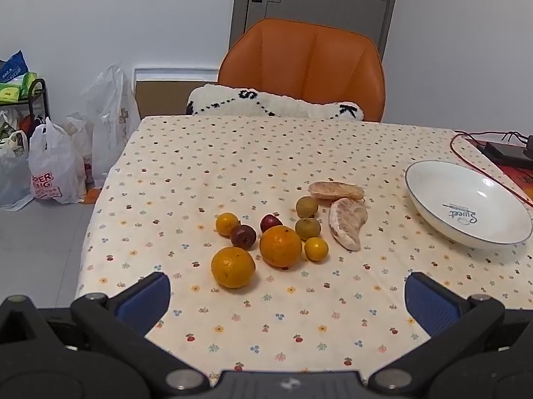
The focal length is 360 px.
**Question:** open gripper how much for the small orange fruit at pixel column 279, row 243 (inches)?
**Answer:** About 1.6 inches, judging by the image.

